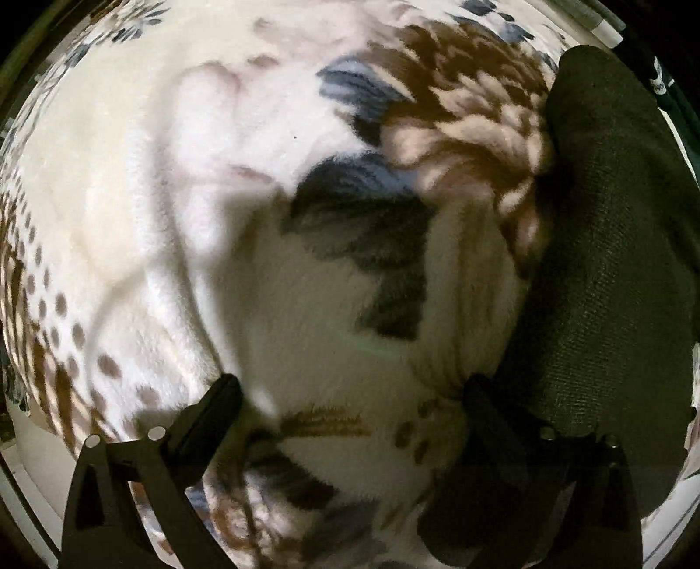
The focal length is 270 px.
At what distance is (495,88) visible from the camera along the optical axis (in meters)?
0.080

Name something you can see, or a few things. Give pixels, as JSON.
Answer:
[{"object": "dark knit garment", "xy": [613, 272]}, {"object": "floral blanket", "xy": [175, 175]}]
